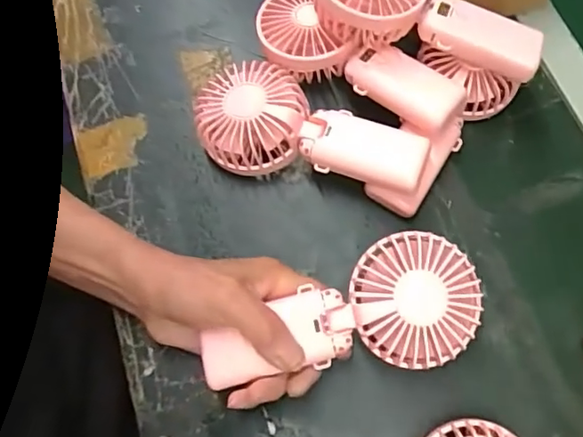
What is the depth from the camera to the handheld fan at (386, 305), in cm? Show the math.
Edges: (200, 335), (482, 305)
Actual size across the line of sight ≈ 18.6 cm
Size in the image = √((482 - 200)² + (335 - 305)²) = 284 px
Focal length ≈ 550 px
Distance from the camera = focal length × actual size / size in the image = 550 × 18.6 / 284 = 36.0 cm
